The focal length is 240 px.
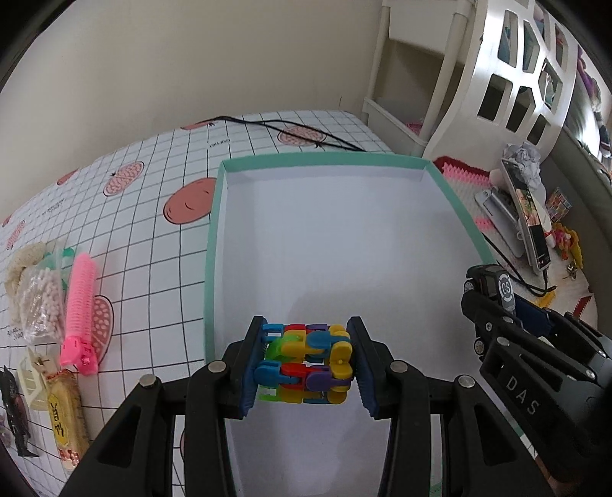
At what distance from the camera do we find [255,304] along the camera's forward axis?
0.511 ft

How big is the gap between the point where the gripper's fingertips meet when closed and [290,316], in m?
0.03

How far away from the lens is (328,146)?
0.28 meters

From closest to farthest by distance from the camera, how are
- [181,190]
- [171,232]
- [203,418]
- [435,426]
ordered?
1. [203,418]
2. [435,426]
3. [171,232]
4. [181,190]

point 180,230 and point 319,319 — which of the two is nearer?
point 319,319

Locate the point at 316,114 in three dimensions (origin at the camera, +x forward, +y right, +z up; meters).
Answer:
(0.337, 0.020, 0.248)

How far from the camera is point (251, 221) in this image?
195 mm

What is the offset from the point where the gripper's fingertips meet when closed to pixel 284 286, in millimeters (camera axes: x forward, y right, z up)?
(34, -14, 18)

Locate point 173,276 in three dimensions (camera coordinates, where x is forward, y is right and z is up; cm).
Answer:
(16.4, -10.4, -1.1)

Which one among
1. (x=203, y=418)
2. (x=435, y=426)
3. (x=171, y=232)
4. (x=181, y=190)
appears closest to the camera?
(x=203, y=418)

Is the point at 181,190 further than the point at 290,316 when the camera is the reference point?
Yes

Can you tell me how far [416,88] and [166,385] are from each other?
65.4 centimetres

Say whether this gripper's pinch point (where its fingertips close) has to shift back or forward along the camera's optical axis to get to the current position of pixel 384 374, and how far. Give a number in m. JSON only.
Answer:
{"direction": "back", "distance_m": 0.058}

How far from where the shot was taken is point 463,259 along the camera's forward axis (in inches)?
7.52

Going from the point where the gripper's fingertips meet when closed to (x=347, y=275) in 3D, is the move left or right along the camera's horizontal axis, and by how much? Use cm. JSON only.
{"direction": "right", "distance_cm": 3.2}

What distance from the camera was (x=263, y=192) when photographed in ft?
0.70

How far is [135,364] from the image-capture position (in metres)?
0.12

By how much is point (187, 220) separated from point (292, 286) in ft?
0.39

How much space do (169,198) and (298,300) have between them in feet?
0.57

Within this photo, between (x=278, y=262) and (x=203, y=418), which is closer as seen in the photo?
(x=203, y=418)

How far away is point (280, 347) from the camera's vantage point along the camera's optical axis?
9.1cm

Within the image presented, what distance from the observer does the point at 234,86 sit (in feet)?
1.10

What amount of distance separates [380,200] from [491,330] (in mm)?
161

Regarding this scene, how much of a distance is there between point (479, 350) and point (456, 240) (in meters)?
0.12

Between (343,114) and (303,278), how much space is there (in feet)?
1.10

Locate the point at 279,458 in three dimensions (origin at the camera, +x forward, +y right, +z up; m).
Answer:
(0.103, -0.015, -0.116)

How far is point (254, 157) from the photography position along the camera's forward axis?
0.660ft
